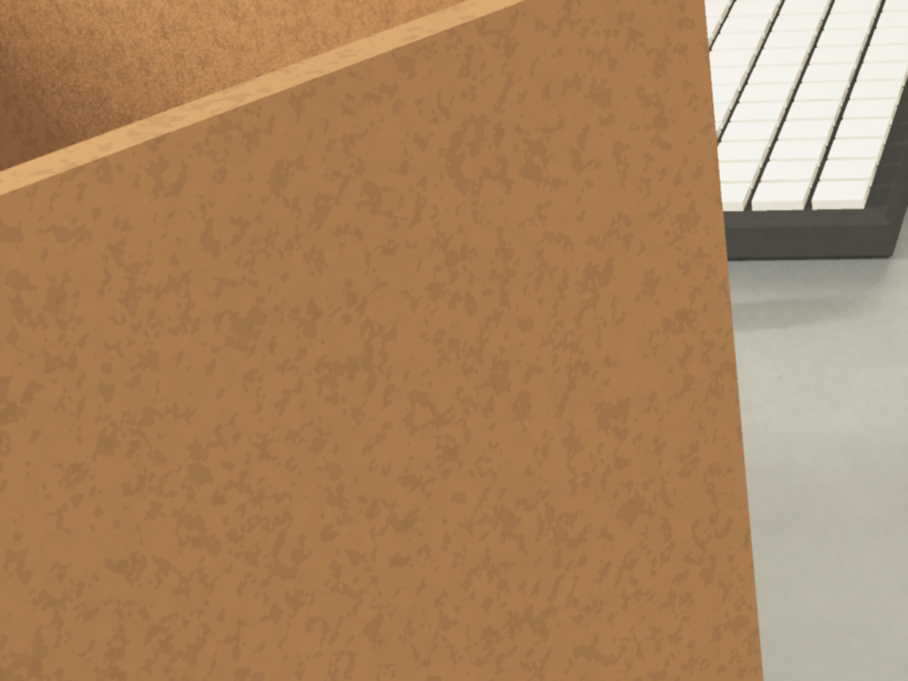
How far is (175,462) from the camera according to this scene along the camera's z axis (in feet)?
1.667

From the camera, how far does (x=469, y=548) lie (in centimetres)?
55.6

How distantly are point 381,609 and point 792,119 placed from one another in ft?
1.806

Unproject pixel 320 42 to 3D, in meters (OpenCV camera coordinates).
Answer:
(-0.027, -0.060, 0.641)

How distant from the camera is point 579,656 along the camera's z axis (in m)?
0.581

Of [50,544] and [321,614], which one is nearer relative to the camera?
[50,544]

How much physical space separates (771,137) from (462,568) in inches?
20.54

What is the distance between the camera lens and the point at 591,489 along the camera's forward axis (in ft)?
1.879

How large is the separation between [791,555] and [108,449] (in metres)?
0.348

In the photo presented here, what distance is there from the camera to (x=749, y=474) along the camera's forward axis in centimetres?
86.1

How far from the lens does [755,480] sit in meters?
0.857

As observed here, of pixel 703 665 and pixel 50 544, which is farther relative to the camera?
pixel 703 665

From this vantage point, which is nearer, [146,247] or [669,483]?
[146,247]

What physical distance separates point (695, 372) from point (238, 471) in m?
0.105

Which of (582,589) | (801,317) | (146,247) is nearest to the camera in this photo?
(146,247)

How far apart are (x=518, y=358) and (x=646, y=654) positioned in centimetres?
7.2

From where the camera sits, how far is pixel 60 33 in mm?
718

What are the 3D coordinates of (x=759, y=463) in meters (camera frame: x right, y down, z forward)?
(0.083, 0.034, 0.866)

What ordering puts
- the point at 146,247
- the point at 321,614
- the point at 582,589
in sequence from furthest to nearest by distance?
the point at 582,589 > the point at 321,614 > the point at 146,247

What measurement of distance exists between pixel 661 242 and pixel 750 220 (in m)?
0.429

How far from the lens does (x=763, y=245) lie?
3.267ft

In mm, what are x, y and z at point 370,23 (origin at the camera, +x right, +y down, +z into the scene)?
(-16, -62, 626)

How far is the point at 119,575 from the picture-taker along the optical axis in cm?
50.6
